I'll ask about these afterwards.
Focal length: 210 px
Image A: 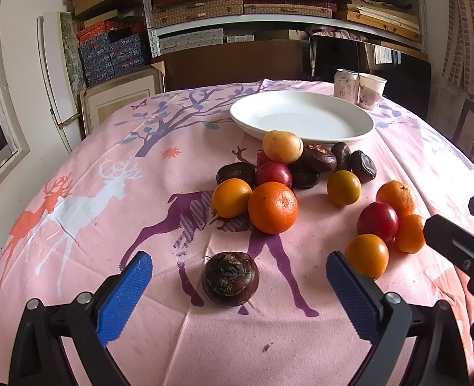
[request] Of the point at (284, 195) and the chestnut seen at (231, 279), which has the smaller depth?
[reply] the chestnut seen at (231, 279)
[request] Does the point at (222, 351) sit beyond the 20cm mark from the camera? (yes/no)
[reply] no
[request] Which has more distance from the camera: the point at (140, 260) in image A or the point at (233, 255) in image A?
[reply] the point at (233, 255) in image A
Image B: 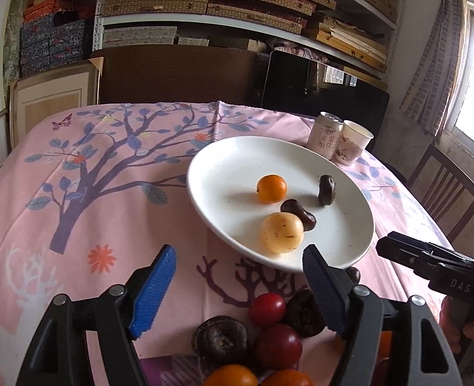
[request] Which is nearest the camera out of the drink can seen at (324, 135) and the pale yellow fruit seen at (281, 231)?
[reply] the pale yellow fruit
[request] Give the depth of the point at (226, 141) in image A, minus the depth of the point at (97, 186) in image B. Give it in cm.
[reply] 9.0cm
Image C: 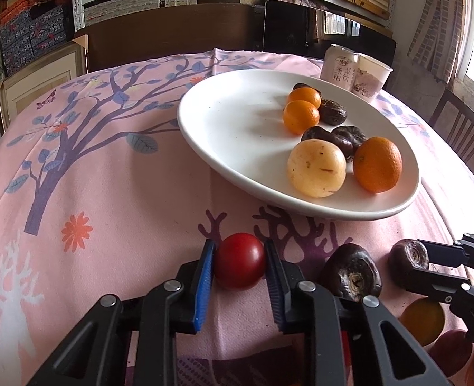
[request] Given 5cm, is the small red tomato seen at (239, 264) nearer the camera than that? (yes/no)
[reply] no
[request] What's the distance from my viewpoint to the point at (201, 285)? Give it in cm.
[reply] 8.3cm
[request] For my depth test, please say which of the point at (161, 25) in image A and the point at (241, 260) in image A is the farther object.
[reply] the point at (161, 25) in image A
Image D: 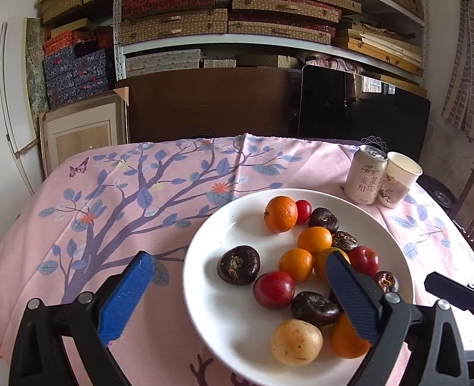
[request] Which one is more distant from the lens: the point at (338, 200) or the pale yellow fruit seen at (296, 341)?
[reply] the point at (338, 200)
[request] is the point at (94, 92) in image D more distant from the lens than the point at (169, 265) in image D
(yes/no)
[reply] yes
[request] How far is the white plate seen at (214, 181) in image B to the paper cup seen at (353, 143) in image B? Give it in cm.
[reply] 30.5cm
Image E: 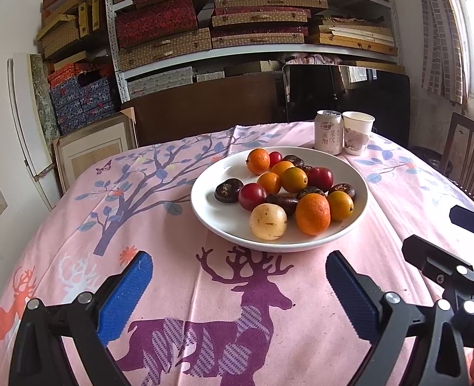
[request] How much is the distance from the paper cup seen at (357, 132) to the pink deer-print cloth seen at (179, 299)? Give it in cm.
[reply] 43.1cm
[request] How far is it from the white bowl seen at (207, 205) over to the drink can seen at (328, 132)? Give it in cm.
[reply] 28.9cm
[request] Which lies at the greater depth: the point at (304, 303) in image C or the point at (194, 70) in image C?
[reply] the point at (194, 70) in image C
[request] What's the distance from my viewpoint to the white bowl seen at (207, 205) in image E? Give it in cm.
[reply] 30.5cm
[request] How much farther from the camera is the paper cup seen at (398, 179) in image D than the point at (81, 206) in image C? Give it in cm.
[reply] 13.8cm
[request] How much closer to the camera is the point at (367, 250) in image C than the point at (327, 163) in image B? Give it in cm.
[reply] 21.2cm
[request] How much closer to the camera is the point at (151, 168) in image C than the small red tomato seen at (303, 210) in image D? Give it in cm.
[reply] 9.5cm
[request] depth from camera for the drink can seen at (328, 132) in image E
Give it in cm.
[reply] 39.9cm
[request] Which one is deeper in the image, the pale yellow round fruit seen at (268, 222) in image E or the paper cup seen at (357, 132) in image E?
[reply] the paper cup
